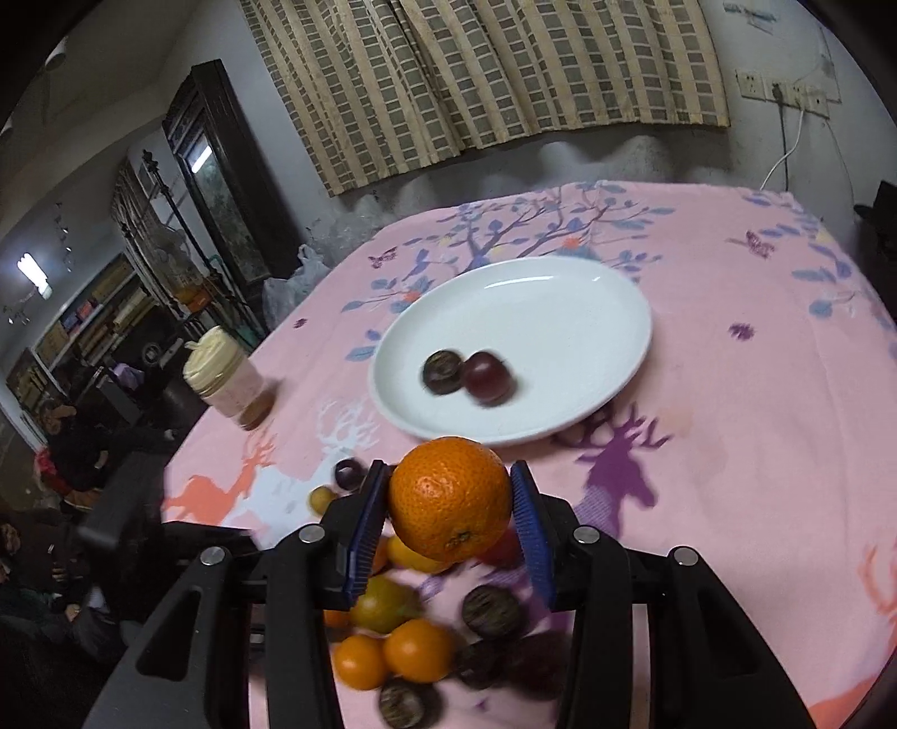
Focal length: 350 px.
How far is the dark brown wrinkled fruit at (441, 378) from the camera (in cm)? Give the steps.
Real span ≈ 4.0 cm
Endpoints: (440, 395), (443, 350)
Span in the image = √((443 − 440)² + (395 − 350)²) = 45 px
Distance = focal length × real span ÷ span in the image = 350 × 4.0 ÷ 45 = 31.1 cm
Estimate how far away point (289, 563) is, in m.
0.07
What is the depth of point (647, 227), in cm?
39.4
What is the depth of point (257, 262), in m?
1.51
